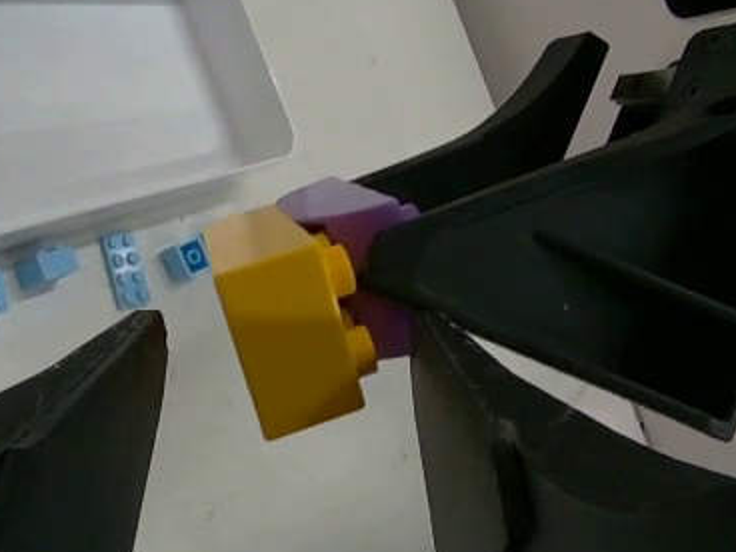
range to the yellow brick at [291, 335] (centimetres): 13.8
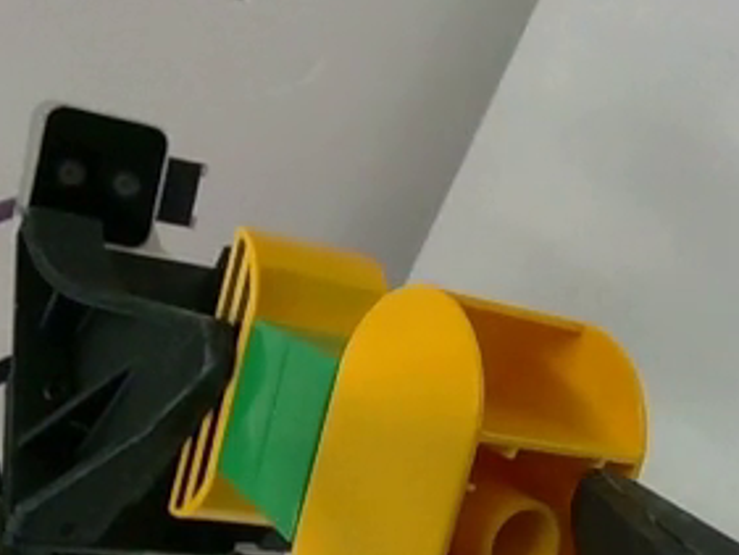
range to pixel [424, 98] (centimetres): 73.8
